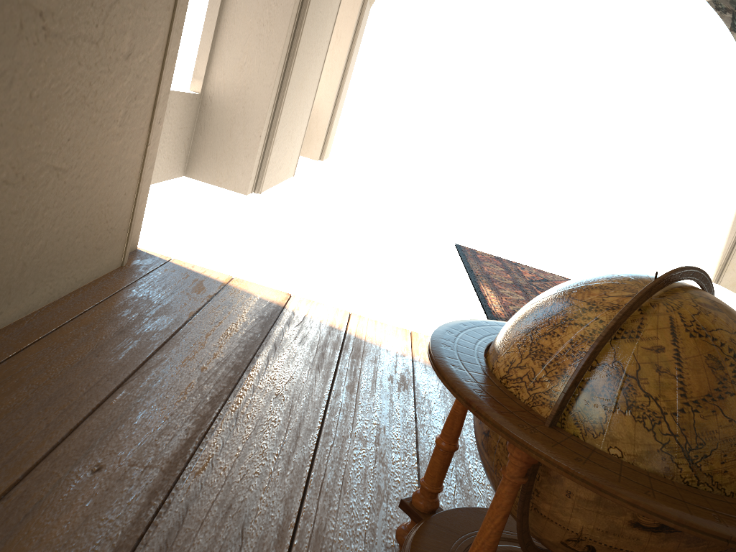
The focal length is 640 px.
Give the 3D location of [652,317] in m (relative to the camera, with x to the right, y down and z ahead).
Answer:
(0.74, 0.07, 1.66)

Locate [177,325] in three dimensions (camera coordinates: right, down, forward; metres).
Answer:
(-1.19, 0.23, 3.99)

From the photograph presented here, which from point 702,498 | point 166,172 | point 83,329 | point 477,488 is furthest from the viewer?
point 166,172

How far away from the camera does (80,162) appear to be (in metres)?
3.58

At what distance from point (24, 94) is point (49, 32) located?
312 mm

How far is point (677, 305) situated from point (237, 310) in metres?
3.36

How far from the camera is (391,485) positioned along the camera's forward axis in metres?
2.99

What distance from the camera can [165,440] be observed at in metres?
2.78

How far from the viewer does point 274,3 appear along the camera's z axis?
825cm

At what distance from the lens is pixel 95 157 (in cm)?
376

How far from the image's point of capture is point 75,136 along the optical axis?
11.3 ft

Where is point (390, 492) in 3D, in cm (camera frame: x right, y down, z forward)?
(10, 94, 293)

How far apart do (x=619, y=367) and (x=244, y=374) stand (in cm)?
244

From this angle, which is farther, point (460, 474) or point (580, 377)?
point (460, 474)

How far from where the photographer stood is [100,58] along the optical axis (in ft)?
11.3

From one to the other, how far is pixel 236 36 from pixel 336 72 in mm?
7886

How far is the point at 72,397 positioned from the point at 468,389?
6.60ft

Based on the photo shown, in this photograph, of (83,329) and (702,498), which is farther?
(83,329)

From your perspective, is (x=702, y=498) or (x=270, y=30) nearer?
(x=702, y=498)

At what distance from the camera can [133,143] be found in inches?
167

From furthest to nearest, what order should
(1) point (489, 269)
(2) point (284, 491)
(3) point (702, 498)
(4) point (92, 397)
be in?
(1) point (489, 269)
(4) point (92, 397)
(2) point (284, 491)
(3) point (702, 498)

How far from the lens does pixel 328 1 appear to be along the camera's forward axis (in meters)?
10.2

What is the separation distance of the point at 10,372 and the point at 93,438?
62cm
